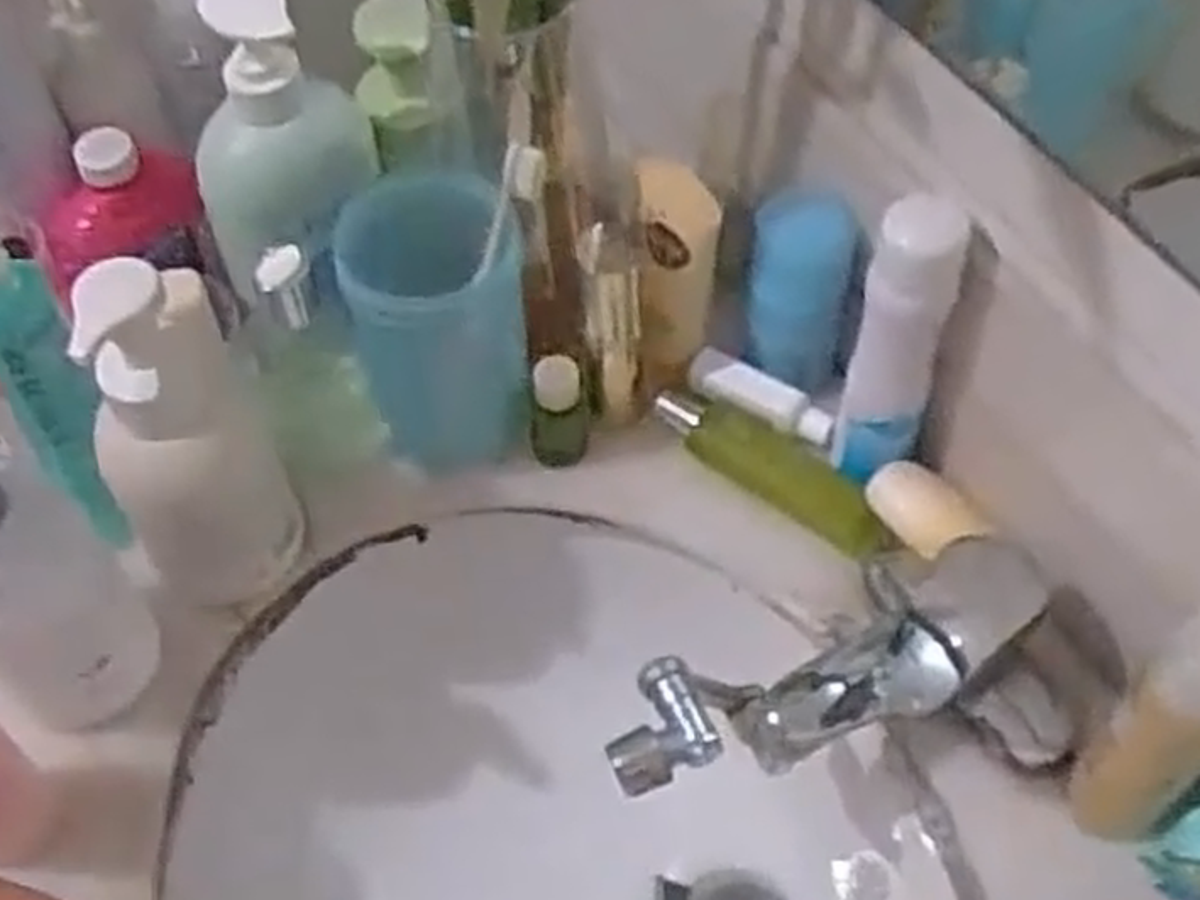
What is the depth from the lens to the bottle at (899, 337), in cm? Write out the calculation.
Edges: (930, 194), (868, 480)
Real size across the view ≈ 13.0 cm
Apparent size = √((930 − 868)² + (480 − 194)²) = 293 px
Focal length ≈ 1340 px
Distance from the camera = focal length × real size ÷ apparent size = 1340 × 13.0 ÷ 293 = 59.5 cm
